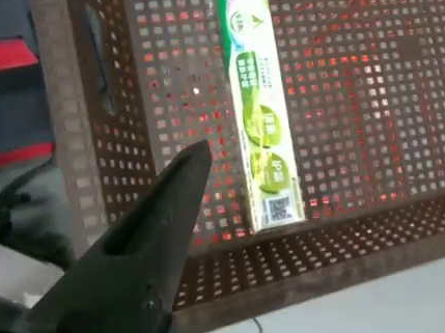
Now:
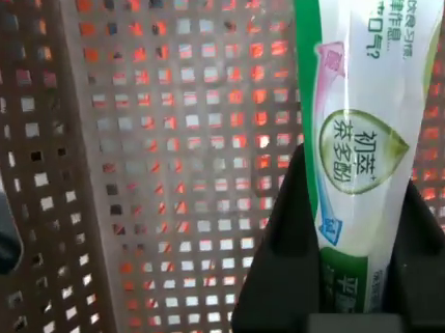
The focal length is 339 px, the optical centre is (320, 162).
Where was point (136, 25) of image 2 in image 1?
[168, 1]
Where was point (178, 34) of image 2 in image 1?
[193, 4]
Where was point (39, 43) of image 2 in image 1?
[116, 8]
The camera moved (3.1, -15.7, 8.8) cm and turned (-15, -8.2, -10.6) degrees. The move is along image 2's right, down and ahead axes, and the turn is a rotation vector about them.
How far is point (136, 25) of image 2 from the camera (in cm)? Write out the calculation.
Same point in image 1: (168, 1)
Lens distortion: small
Corrected for the turn = (168, 1) rotated by (15, 8.2, 10.6) degrees = (245, -140)
Parallax in y = -140 - 25 = -165 px
Pixels from centre = -140 - 162 = -302 px
Depth = (focal length * move down - pixels from centre * move ahead) / parallax = (339 * (-15.7) - (-302) * 8.8) / (-165) = (-5322.3 - (-2657.6)) / (-165) = -2664.7 / (-165) = 16.1 cm
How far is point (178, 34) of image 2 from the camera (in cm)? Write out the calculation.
Same point in image 1: (193, 4)
Lens distortion: small
Corrected for the turn = (193, 4) rotated by (15, 8.2, 10.6) degrees = (272, -133)
Parallax in y = -133 - 34 = -167 px
Pixels from centre = -133 - 162 = -295 px
Depth = (focal length * move down - pixels from centre * move ahead) / parallax = (339 * (-15.7) - (-295) * 8.8) / (-167) = (-5322.3 - (-2596)) / (-167) = -2726.3 / (-167) = 16.3 cm
